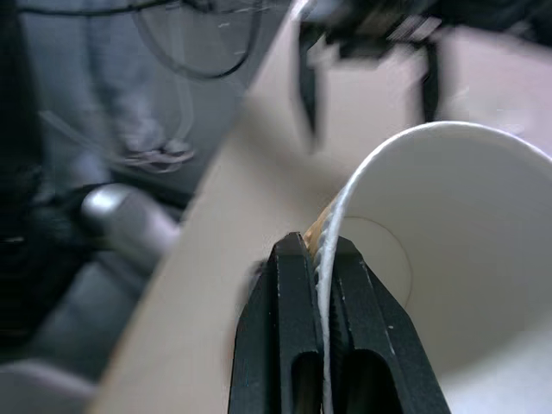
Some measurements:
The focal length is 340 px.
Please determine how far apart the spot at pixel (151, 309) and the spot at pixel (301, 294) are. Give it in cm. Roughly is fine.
25 cm
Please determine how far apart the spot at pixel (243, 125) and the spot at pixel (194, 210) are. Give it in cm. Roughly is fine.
12 cm
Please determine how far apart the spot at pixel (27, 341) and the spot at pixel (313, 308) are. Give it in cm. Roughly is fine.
47 cm
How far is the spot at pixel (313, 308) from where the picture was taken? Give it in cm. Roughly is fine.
6 cm
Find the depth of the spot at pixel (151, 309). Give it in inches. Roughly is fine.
11 in
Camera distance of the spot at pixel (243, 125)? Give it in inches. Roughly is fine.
16 in
